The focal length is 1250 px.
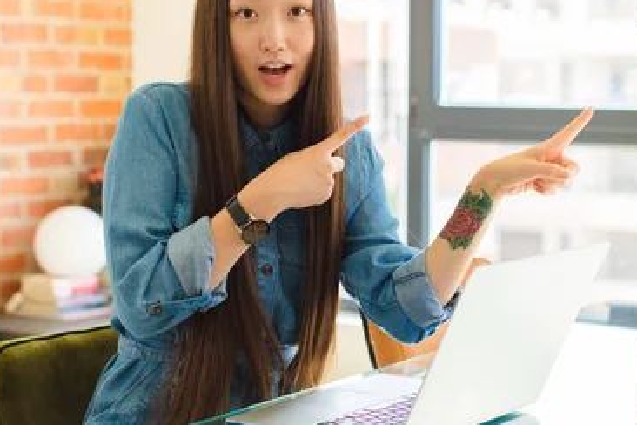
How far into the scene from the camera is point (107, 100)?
176 inches

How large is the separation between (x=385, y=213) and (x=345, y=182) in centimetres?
9

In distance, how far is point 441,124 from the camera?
13.2 ft

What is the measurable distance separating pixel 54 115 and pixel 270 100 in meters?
2.60

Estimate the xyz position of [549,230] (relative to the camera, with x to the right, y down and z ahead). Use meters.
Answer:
(0.75, 0.06, 4.04)

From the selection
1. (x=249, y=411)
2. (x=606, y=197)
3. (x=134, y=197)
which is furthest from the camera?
(x=606, y=197)

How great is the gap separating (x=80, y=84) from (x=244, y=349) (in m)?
2.76

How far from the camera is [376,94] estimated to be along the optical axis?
13.9 ft

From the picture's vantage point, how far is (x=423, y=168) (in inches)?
160

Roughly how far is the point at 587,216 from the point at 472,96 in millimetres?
531

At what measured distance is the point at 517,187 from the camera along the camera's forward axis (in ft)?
5.48

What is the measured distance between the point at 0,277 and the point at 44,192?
32cm

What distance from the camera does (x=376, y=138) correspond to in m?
4.26

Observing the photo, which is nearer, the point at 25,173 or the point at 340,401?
the point at 340,401

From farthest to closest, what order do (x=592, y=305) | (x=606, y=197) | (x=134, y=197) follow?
(x=606, y=197)
(x=592, y=305)
(x=134, y=197)

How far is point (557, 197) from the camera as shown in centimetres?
406

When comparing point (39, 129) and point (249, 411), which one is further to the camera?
point (39, 129)

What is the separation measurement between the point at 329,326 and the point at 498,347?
583mm

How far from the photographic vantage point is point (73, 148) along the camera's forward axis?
172 inches

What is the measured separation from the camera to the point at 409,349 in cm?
213

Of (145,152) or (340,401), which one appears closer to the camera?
(340,401)

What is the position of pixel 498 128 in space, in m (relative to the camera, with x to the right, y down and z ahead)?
(0.57, -0.27, 3.92)

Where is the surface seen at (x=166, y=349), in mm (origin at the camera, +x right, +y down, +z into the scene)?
(-213, 191, 1771)
